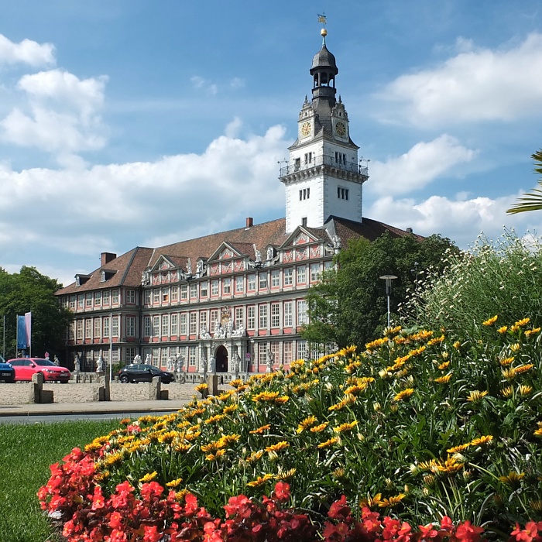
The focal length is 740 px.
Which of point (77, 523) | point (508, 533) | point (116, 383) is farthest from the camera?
point (116, 383)

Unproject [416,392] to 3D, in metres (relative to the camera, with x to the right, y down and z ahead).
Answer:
(1.12, 0.93, 5.68)

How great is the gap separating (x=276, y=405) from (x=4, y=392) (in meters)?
28.2

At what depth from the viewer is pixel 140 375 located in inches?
2157

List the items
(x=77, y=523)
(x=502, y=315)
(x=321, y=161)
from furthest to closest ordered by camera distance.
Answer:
(x=321, y=161) → (x=502, y=315) → (x=77, y=523)

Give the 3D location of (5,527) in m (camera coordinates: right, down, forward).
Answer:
(-2.25, 2.17, 6.26)

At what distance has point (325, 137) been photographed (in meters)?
66.0

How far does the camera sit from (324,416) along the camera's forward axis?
245 inches

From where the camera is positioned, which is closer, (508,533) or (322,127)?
(508,533)

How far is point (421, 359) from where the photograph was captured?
22.1 ft

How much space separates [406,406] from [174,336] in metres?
75.3

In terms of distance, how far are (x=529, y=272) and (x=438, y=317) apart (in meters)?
1.42

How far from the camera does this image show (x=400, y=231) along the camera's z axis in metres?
72.1

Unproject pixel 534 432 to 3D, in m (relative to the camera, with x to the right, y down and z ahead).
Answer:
(1.67, 1.02, 4.68)

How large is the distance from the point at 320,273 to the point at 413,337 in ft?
174

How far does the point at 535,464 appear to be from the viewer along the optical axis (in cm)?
455

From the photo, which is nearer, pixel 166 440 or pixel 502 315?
pixel 166 440

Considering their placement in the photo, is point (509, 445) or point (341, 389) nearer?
point (509, 445)

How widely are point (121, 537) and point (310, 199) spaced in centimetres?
6252

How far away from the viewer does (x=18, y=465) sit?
9734 millimetres

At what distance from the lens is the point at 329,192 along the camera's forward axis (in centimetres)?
6594

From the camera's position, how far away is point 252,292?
233 ft

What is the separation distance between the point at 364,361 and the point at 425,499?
9.38 feet
